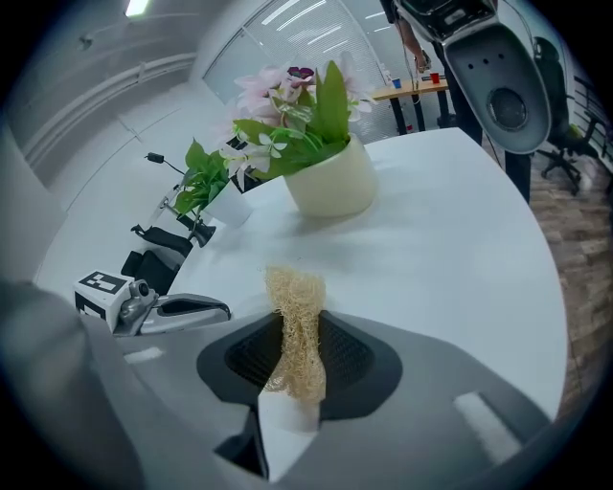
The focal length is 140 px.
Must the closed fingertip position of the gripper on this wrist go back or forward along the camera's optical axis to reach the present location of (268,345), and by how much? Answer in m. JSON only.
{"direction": "back", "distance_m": 0.027}

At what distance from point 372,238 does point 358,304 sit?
0.230 feet

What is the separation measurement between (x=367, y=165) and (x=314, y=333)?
182mm

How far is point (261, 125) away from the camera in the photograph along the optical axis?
11.6 centimetres

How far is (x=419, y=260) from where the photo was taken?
0.356ft

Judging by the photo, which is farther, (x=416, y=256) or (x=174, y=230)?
(x=174, y=230)

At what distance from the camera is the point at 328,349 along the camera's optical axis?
0.084 meters

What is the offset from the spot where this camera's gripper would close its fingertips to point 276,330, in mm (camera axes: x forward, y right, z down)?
(-17, -13, 8)

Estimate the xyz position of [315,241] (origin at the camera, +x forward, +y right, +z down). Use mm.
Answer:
(189, 13, -1)

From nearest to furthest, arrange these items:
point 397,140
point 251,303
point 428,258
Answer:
1. point 428,258
2. point 251,303
3. point 397,140

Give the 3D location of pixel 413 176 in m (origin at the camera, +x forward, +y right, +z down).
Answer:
(0.160, 0.146, -0.089)

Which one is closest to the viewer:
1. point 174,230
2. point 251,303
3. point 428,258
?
point 428,258

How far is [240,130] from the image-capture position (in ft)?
0.405

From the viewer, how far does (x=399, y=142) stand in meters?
0.219

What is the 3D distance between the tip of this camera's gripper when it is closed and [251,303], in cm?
10.7

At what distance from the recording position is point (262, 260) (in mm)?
225

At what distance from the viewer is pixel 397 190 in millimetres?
162

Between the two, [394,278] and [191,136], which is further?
[191,136]

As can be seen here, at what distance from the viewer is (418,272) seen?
0.343ft

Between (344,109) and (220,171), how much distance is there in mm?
298

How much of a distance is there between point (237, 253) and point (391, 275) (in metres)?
0.278

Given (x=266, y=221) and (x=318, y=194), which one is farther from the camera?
(x=266, y=221)

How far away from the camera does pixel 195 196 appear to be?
0.273m

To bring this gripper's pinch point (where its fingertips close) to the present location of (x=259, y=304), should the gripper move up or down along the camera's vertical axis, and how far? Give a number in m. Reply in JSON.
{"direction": "down", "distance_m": 0.029}

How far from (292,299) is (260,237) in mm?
195

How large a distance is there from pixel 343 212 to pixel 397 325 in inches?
5.42

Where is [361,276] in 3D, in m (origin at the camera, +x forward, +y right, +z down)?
(0.131, 0.053, 0.032)
